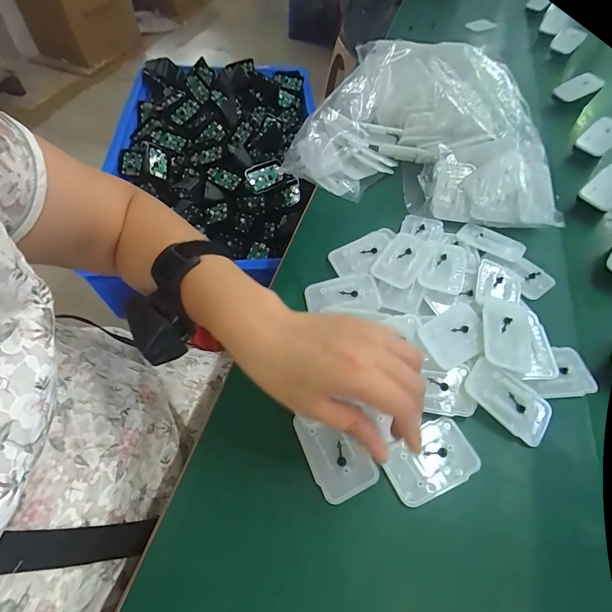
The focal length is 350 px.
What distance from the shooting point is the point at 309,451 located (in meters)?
0.263

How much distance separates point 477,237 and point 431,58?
0.245 m

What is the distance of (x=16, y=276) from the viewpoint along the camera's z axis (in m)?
0.185

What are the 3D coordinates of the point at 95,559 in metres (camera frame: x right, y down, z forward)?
(-0.153, 0.184, 0.254)

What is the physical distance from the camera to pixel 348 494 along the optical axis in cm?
24.6

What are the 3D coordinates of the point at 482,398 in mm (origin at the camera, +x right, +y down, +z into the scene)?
(139, 73, 274)

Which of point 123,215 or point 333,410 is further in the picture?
point 123,215

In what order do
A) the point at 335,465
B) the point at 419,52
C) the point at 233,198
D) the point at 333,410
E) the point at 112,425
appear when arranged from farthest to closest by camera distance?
the point at 233,198 > the point at 419,52 > the point at 112,425 > the point at 335,465 > the point at 333,410

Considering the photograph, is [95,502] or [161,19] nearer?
[95,502]

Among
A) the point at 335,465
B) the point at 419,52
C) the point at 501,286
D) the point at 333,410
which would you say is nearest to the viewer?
the point at 333,410

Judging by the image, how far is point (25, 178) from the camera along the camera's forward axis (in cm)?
20.7

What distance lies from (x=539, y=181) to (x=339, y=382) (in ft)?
1.127

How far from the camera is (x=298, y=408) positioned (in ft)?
0.716

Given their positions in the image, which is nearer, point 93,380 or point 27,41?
point 93,380

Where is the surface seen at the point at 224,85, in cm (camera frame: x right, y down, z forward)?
(-16.9, -45.6, 72.2)

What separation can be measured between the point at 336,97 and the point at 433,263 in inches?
10.21

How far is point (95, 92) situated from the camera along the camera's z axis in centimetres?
169.1

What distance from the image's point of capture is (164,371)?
40.3cm

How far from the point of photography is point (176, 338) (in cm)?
25.7

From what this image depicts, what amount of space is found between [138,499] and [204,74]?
0.793 meters

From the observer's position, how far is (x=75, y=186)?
261 millimetres

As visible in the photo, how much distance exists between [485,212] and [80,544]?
1.546ft

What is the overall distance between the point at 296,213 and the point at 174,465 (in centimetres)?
43.8
